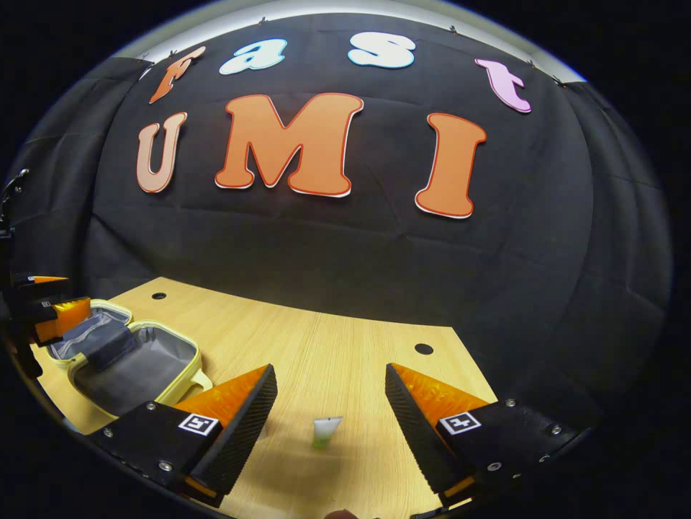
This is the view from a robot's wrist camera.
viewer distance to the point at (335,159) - 0.497 meters
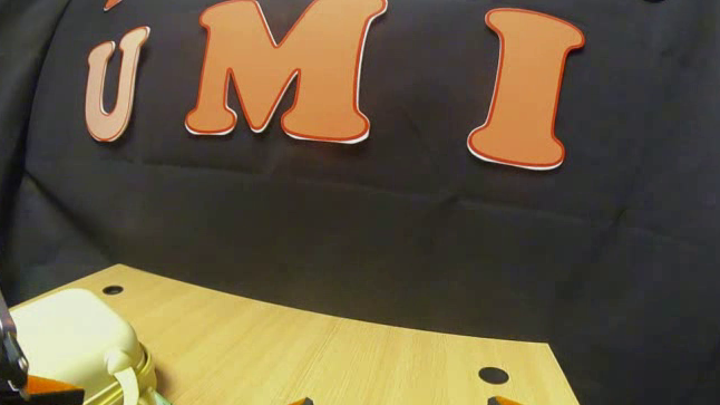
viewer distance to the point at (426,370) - 0.528 meters
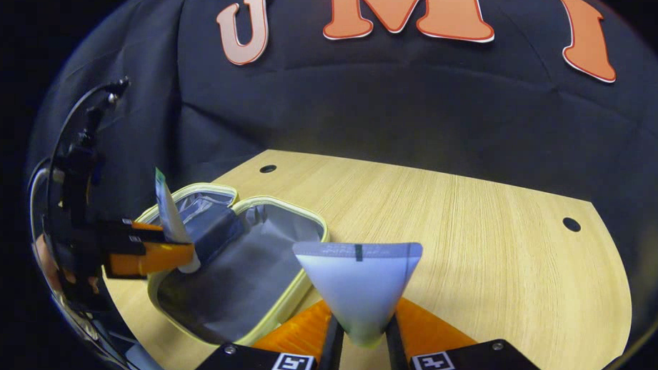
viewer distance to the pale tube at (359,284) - 0.078 meters
